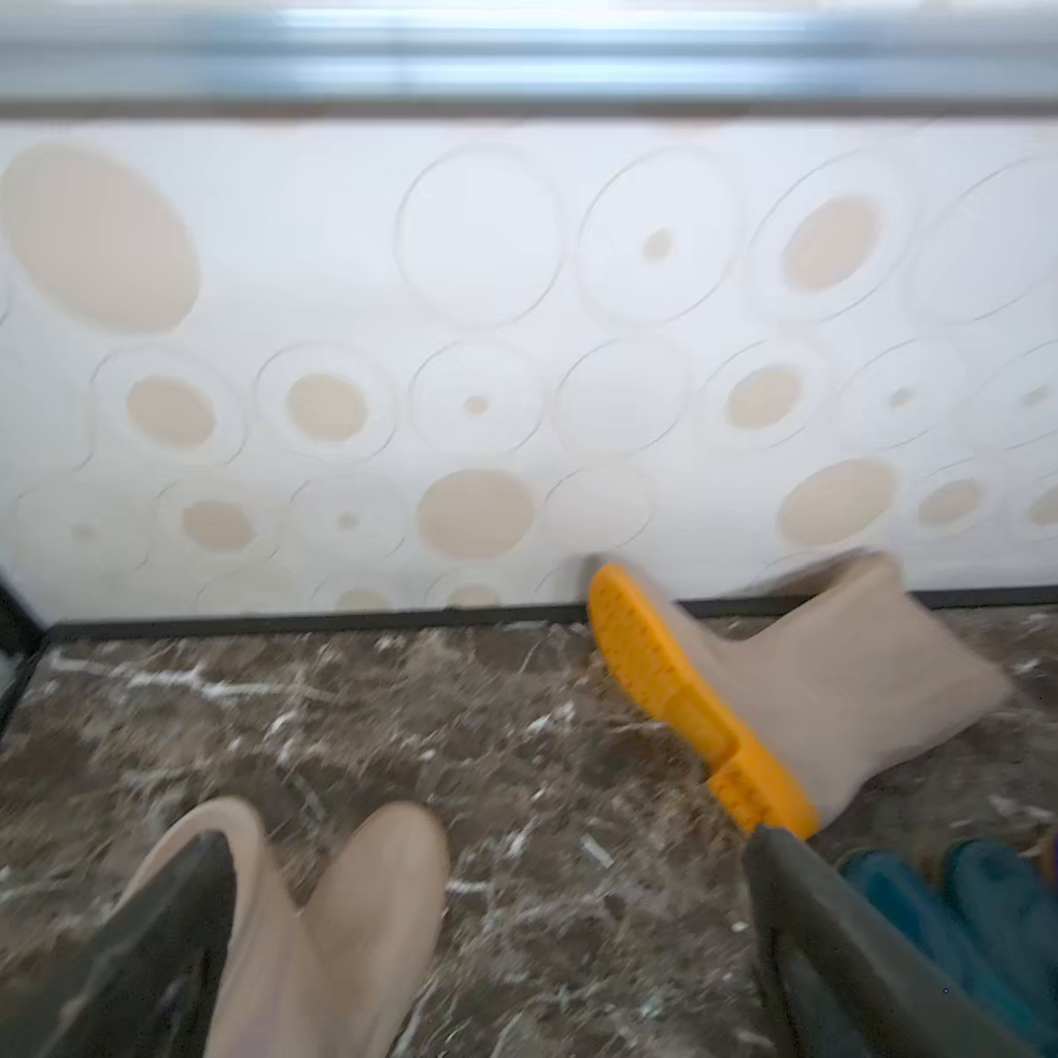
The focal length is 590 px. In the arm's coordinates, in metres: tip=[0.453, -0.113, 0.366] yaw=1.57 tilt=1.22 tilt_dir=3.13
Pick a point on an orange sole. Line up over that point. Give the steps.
Orange sole: pixel (756, 787)
Where the gripper would land: (473, 1054)
Offset right in the picture ≈ 0.197 m
Offset up in the picture ≈ 0.133 m
Picture right, in the arm's axes = (cos(yaw), sin(yaw)) = (cos(1.57), sin(1.57)) = (0.001, 1.000)
Picture up, in the arm's axes = (-sin(yaw), cos(yaw)) = (-1.000, 0.001)
Move = offset right × picture right + offset up × picture up = 0.197 × (0.001, 1.000) + 0.133 × (-1.000, 0.001) = (-0.133, 0.197) m
Goal = tip + move = (0.453, -0.113) + (-0.133, 0.197) = (0.320, 0.084) m
Distance to move = √((-0.133)² + 0.197²) = 0.238 m
Lined up before moving (within 0.02 m)? 0.238 ≥ 0.02, so no
